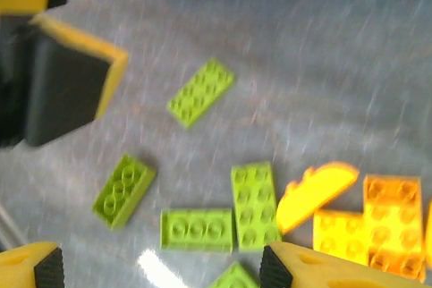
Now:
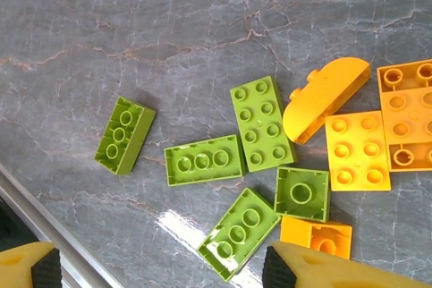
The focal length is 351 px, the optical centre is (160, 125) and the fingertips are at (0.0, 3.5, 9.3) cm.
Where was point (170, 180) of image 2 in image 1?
[162, 241]
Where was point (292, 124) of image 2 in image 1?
[286, 215]
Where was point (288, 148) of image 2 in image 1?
[278, 234]
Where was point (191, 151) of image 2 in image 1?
[187, 218]
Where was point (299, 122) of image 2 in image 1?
[291, 215]
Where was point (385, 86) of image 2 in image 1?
[370, 195]
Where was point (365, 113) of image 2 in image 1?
[349, 214]
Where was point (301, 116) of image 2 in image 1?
[295, 209]
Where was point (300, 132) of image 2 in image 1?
[292, 223]
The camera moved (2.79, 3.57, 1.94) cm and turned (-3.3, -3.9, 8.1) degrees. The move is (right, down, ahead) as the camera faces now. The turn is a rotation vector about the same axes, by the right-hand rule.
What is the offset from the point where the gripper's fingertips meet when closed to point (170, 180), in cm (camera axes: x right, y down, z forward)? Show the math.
Match in image 1: (162, 241)
Lens distortion: small
With the camera's turn undone = (162, 241) rotated by (3.3, 3.9, -8.1) degrees = (200, 216)
Shift in y = 216 − 180 = 36 px
Pixels from centre = 216 − 125 = 91 px
Depth = (focal length × move down − pixels from centre × move ahead) / shift = (351 × 3.57 − 91 × 1.94) / 36 = (1253.07 − 176.54) / 36 = 1076.53 / 36 = 29.9 cm
Right of the camera = (x − centre x) × depth / focal length = (170 − 160) × 29.9 / 351 = 0.9 cm
Down from the camera = (y − centre y) × depth / focal length = (180 − 125) × 29.9 / 351 = 4.7 cm
Offset = (right, down, depth) − fingertips = (0.9, 4.7, 29.9) − (0.0, 3.5, 9.3) = (0.9, 1.2, 20.6) cm
Would closing now pinch that exact spot? no
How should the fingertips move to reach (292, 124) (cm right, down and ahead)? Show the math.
Match in image 1: (286, 215)
Lens distortion: small
With the camera's turn undone = (286, 215) rotated by (3.3, 3.9, -8.1) degrees = (322, 175)
Shift in y = 175 − 124 = 51 px
Pixels from centre = 175 − 125 = 50 px
Depth = (focal length × move down − pixels from centre × move ahead) / shift = (351 × 3.57 − 50 × 1.94) / 51 = (1253.07 − 97) / 51 = 1156.07 / 51 = 22.7 cm
Right of the camera = (x − centre x) × depth / focal length = (292 − 160) × 22.7 / 351 = 8.5 cm
Down from the camera = (y − centre y) × depth / focal length = (124 − 125) × 22.7 / 351 = -0.1 cm
Offset = (right, down, depth) − fingertips = (8.5, -0.1, 22.7) − (0.0, 3.5, 9.3) = (8.5, -3.6, 13.4) cm
Would closing now pinch that exact spot? no
